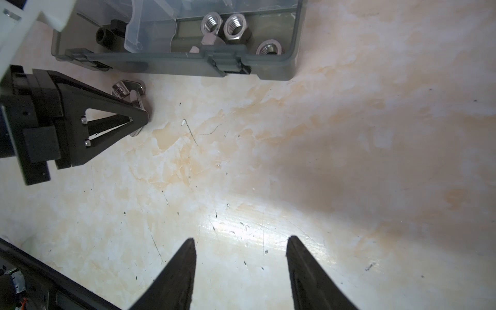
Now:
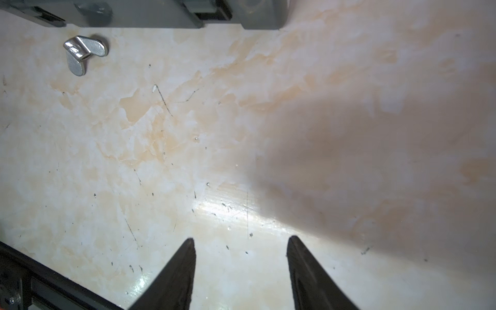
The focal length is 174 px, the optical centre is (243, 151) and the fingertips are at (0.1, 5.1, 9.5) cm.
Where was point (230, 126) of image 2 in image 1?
[248, 155]
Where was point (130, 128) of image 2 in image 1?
[160, 154]
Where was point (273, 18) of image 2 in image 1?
[284, 75]
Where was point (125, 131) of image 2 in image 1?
[156, 157]
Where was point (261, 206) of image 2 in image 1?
[276, 225]
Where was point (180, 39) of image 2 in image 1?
[207, 84]
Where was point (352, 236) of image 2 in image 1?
[356, 254]
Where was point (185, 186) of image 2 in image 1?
[208, 206]
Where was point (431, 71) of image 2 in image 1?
[413, 116]
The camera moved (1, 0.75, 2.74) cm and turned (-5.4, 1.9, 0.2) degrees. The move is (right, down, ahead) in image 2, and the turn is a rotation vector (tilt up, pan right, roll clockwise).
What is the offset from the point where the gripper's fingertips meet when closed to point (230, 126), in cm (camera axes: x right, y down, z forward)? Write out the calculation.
In image 1: (248, 155)
Lens distortion: small, but non-square pixels can throw off triangulation
Depth by eye ≈ 14.7 cm
Right of the camera = (x - centre x) × depth / focal length = (230 - 243) × 14.7 / 174 = -1.1 cm
Down from the camera = (y - centre y) × depth / focal length = (126 - 151) × 14.7 / 174 = -2.1 cm
From the fingertips = (right, down, depth) - fingertips = (-1.1, -2.1, 14.7) - (0.1, 5.1, 9.5) = (-1.2, -7.2, 5.2) cm
Would the fingertips close on that exact spot? no
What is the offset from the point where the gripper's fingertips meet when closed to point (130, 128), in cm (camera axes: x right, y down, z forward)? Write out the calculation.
In image 1: (160, 154)
Lens distortion: small
Corrected for the turn = (160, 154) rotated by (5.4, -1.9, -0.2) degrees = (153, 138)
Disparity in x = 153 - 130 = 23 px
Pixels from centre = 153 - 243 = -90 px
Depth = (focal length × move right - pixels from centre × move ahead) / disparity = (174 × 1 - (-90) × 2.74) / 23 = (174 - (-246.6)) / 23 = 420.6 / 23 = 18.3 cm
Right of the camera = (x - centre x) × depth / focal length = (130 - 243) × 18.3 / 174 = -11.9 cm
Down from the camera = (y - centre y) × depth / focal length = (128 - 151) × 18.3 / 174 = -2.4 cm
From the fingertips = (right, down, depth) - fingertips = (-11.9, -2.4, 18.3) - (0.1, 5.1, 9.5) = (-12.0, -7.5, 8.8) cm
Would the fingertips close on that exact spot? no
